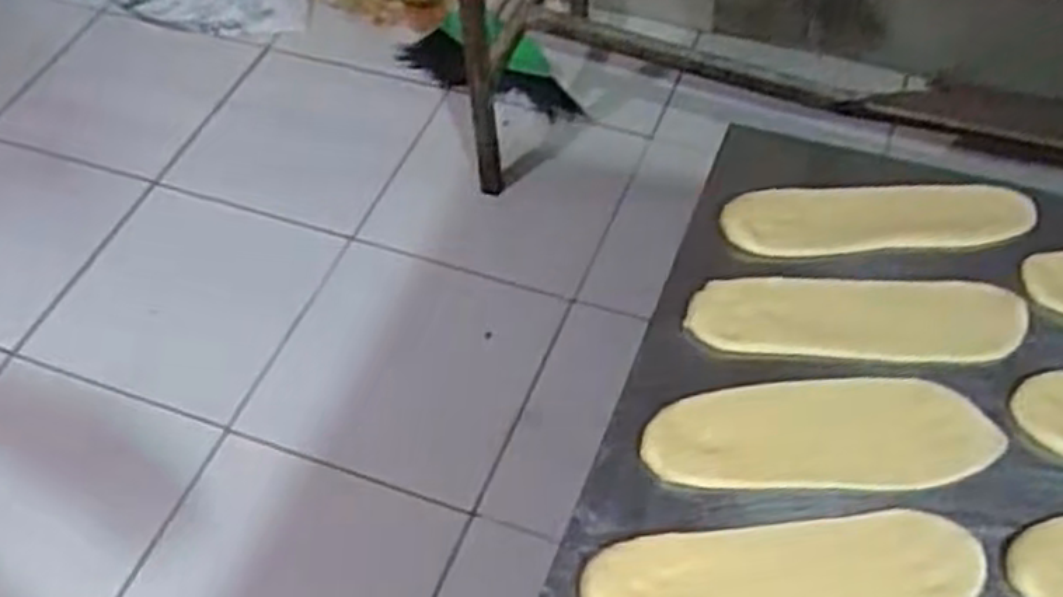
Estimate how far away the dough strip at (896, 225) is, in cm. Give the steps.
Edges: (720, 225), (1037, 215)
Physical size ~ 21.2 cm
Apparent size = sqrt((1037 - 720)**2 + (225 - 215)**2) = 317 px
Focal length ~ 1080 px
Depth = focal length * physical size / apparent size = 1080 * 21.2 / 317 = 72.2 cm
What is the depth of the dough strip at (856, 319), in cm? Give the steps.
Edges: (686, 317), (1029, 326)
Physical size ~ 21.4 cm
Apparent size = sqrt((1029 - 686)**2 + (326 - 317)**2) = 343 px
Depth = focal length * physical size / apparent size = 1080 * 21.4 / 343 = 67.4 cm
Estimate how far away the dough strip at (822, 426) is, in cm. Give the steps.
Edges: (641, 435), (1005, 435)
Physical size ~ 21.1 cm
Apparent size = 1005 - 641 = 364 px
Depth = focal length * physical size / apparent size = 1080 * 21.1 / 364 = 62.6 cm
